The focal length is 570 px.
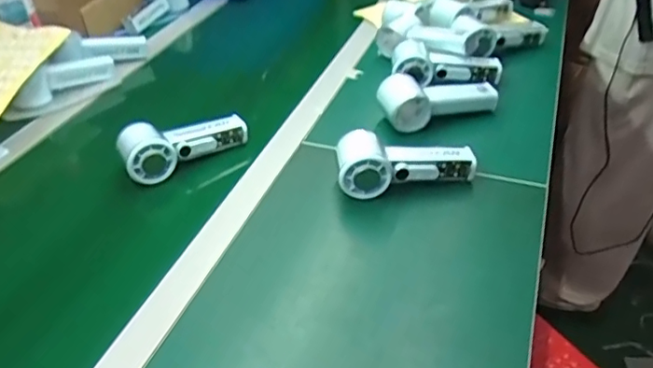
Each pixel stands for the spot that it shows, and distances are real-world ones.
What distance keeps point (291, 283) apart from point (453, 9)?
633 millimetres

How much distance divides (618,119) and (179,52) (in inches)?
34.82

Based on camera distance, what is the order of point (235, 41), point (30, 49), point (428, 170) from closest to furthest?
point (428, 170)
point (30, 49)
point (235, 41)

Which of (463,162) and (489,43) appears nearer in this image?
(463,162)

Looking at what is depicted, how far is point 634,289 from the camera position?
1.507 m

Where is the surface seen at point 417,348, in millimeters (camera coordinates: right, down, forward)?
(77, 139, 480)

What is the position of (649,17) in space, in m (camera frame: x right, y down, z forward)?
(0.430, -0.221, 0.759)

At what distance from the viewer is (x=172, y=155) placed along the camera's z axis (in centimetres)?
69.0

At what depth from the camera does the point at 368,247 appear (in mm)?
594

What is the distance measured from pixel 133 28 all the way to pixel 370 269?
0.763 m

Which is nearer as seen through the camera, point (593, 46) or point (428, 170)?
point (428, 170)

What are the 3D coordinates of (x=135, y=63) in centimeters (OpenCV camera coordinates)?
(-32.2, -20.2, 96.2)

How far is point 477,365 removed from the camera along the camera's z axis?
1.521 feet

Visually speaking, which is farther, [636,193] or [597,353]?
[597,353]

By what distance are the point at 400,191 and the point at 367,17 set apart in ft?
1.944

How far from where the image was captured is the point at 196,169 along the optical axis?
0.736m

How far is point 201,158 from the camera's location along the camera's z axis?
727 millimetres

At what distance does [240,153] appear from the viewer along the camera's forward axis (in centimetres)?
78.0

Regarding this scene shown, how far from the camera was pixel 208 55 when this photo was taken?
129.2 cm

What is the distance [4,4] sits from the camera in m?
0.897

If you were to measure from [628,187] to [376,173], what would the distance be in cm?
79.0

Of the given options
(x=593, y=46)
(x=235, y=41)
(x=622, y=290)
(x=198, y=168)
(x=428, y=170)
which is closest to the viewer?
(x=428, y=170)

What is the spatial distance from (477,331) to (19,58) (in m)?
0.733
